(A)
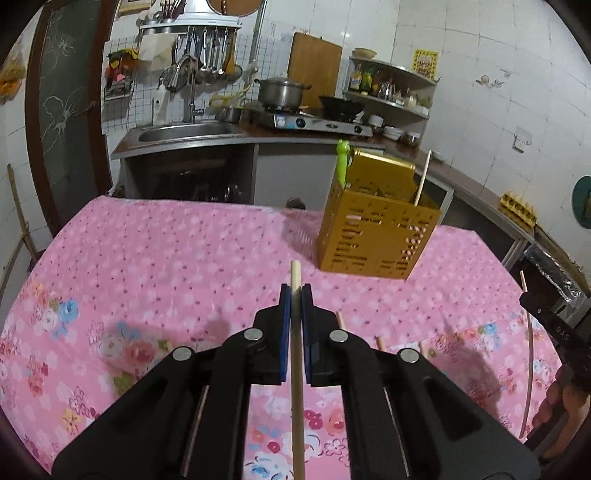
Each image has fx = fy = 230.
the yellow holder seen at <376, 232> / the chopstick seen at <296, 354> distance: 22.0 cm
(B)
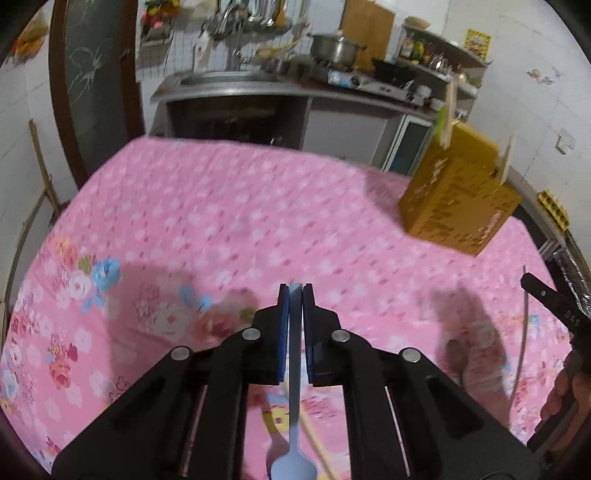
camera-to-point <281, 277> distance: 21.4 cm
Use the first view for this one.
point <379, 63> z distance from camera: 128.6 cm
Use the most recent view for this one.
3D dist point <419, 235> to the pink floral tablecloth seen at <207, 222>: 27.4 cm
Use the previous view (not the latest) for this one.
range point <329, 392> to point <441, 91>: 208.0 cm
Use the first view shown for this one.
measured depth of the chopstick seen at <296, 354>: 10.7 cm
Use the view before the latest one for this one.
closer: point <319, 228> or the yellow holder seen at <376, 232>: The yellow holder seen at <376, 232>
